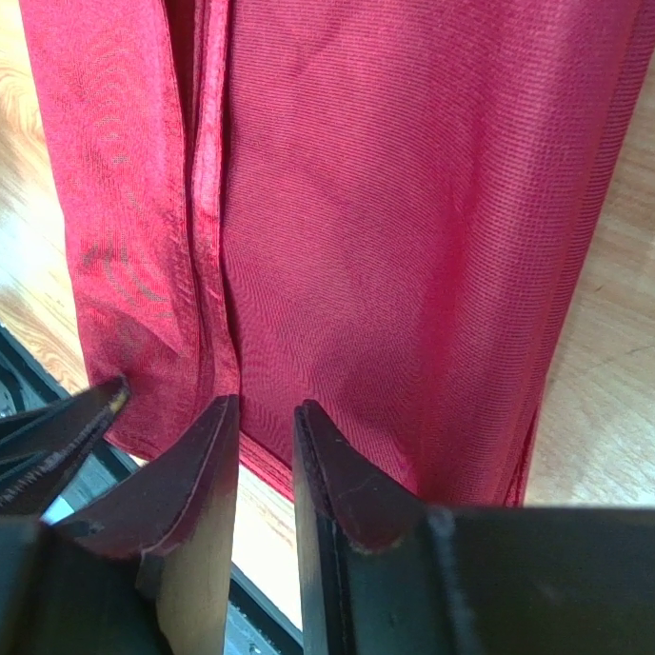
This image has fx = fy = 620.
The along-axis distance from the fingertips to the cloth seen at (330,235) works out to 25 millimeters.
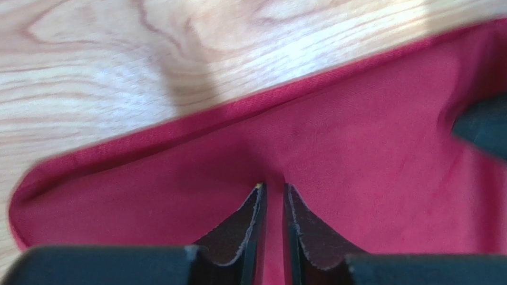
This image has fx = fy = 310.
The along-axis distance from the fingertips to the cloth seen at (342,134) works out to 23 millimeters.
